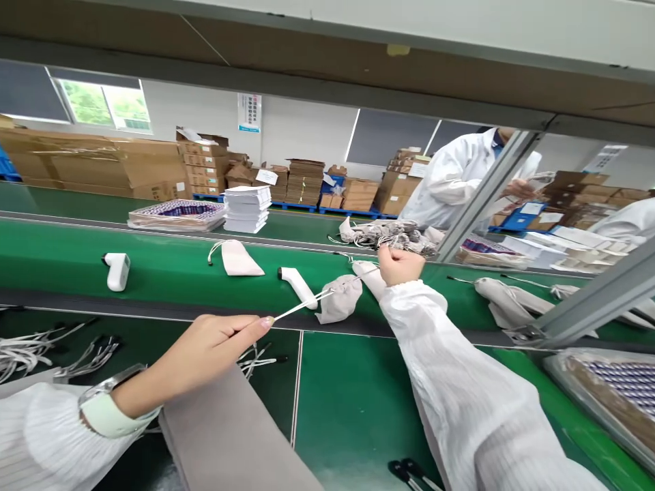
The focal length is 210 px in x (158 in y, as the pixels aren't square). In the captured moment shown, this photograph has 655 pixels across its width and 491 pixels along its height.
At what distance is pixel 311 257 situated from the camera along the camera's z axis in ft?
2.130

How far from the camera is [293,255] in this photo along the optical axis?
0.654 m

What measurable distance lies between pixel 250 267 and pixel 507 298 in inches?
22.34

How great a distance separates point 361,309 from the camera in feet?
1.343

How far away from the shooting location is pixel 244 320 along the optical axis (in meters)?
0.188

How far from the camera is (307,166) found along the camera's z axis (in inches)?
102.72

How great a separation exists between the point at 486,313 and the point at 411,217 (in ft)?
2.078

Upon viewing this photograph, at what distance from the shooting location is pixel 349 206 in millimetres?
2776

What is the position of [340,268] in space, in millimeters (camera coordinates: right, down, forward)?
(34, 84, 581)

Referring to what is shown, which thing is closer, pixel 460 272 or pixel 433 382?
pixel 433 382

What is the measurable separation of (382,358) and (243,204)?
0.586m

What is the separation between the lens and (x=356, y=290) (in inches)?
10.70

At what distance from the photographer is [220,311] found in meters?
0.315

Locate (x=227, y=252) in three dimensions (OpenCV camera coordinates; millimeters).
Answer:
(-251, 23, 510)

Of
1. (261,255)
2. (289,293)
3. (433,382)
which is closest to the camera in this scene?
(433,382)

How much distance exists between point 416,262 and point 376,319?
0.523ft

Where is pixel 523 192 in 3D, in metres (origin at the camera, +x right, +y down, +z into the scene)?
(0.615, -0.219, 0.726)

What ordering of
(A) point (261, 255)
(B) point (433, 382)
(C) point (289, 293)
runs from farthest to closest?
(A) point (261, 255) > (C) point (289, 293) > (B) point (433, 382)

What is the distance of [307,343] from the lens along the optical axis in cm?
31.5

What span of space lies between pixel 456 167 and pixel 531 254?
45.0 cm

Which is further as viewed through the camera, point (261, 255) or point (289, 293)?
point (261, 255)

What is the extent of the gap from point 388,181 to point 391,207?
17.79 inches

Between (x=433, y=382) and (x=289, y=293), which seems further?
(x=289, y=293)
